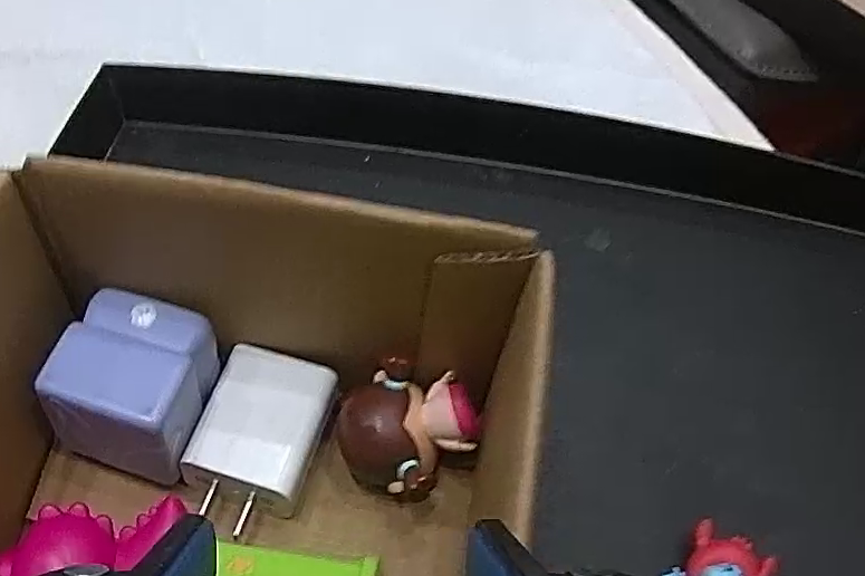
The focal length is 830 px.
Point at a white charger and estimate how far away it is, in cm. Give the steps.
Location: (259, 447)
Edge pixels: (199, 421), (311, 462)
Size in pixels = √((311 − 199)² + (462 − 421)²) = 119 px
True size ≈ 3.8 cm
Distance = focal length × true size ÷ size in pixels = 830 × 3.8 ÷ 119 = 26.5 cm
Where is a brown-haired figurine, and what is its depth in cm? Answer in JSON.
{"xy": [404, 435], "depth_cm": 25.1}
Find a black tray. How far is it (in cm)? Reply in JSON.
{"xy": [761, 380], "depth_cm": 29.6}
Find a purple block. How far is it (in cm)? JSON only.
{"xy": [125, 396], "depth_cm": 23.8}
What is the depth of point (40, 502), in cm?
26.5
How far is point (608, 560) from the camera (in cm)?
26.5
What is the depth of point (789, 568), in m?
0.259
